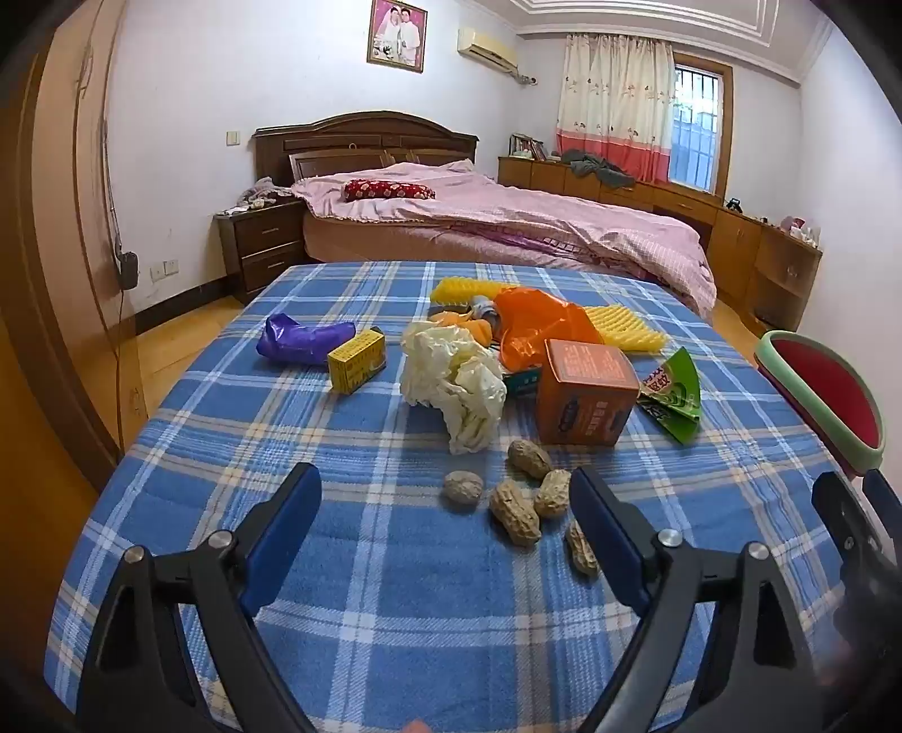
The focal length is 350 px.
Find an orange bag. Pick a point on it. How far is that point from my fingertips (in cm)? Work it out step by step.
Where the fingertips would meet: pixel (446, 463), depth ≈ 13.1 cm
Orange bag: pixel (534, 316), depth ≈ 21.5 cm
Ahead = object depth - fingertip depth = 21.5 - 13.1 = 8.4 cm
Right of the fingertips ≈ 5.6 cm
Down from the fingertips ≈ -7.1 cm
Distance = √(ahead² + right² + down²) = √(8.4² + 5.6² + (-7.1)²) = 12.3 cm
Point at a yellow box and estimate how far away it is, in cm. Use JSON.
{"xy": [358, 357], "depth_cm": 21.5}
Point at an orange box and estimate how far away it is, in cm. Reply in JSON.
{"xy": [587, 385], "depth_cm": 16.5}
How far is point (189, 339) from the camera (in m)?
1.35
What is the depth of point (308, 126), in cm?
161.7
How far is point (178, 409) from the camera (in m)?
0.19
